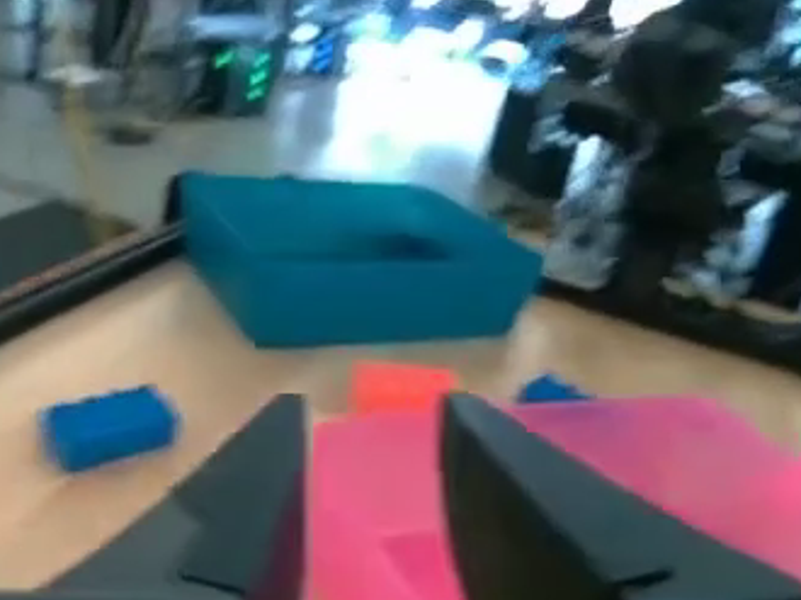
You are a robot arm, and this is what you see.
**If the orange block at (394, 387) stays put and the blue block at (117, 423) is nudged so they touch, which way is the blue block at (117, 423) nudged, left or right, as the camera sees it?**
Right.

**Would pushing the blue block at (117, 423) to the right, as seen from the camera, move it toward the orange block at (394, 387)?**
Yes.

